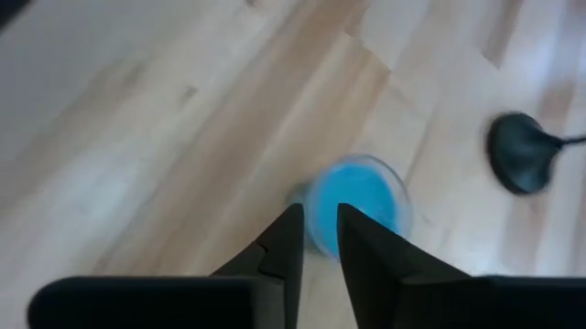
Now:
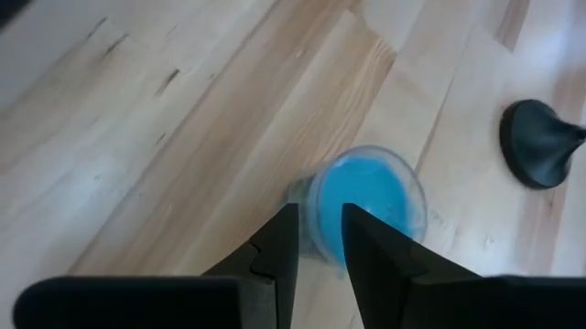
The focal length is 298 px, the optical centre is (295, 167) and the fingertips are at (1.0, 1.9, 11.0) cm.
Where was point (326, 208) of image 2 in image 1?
[324, 208]
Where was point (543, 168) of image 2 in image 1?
[526, 176]
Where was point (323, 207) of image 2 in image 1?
[322, 207]
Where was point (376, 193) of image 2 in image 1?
[368, 196]
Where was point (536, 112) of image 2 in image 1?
[519, 125]
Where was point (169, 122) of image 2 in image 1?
[187, 132]
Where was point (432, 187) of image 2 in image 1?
[421, 193]
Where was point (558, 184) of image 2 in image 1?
[538, 189]
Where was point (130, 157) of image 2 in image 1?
[154, 163]
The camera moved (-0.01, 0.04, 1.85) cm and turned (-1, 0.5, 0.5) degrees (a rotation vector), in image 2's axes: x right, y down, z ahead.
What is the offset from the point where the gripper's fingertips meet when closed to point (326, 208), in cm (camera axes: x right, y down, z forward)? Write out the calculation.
Match in image 1: (324, 208)
Lens distortion: small
Without the rotation = (324, 208) rotated by (1, -0.5, -0.5) degrees = (322, 202)
Parallax in y = 202 − 208 = -6 px, too small to triangulate
Depth by eye ≈ 13.0 cm
Right of the camera = (x − centre x) × depth / focal length = (326 − 295) × 13.0 / 298 = 1.4 cm
Down from the camera = (y − centre y) × depth / focal length = (208 − 167) × 13.0 / 298 = 1.8 cm
From the fingertips = (right, down, depth) − fingertips = (1.4, 1.8, 13.0) − (1.0, 1.9, 11.0) = (0.4, -0.1, 2.0) cm
Between the fingers? no
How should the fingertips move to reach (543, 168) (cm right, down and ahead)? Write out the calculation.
Match in image 1: (526, 176)
Lens distortion: small
Without the rotation = (526, 176) rotated by (1, -0.5, -0.5) degrees = (522, 169)
Parallax in x = 522 − 543 = -21 px
Pixels from centre = 522 − 295 = 227 px
Depth = (focal length × move right − pixels from centre × move ahead) / parallax = (298 × (-0.01) − 227 × 1.85) / (-21) = (-2.98 − 419.95) / (-21) = -422.93 / (-21) = 20.1 cm
Right of the camera ≈ 17.0 cm
Down from the camera ≈ 0.1 cm
From the fingertips = (right, down, depth) − fingertips = (17.0, 0.1, 20.1) − (1.0, 1.9, 11.0) = (16.0, -1.8, 9.1) cm
Between the fingers? no
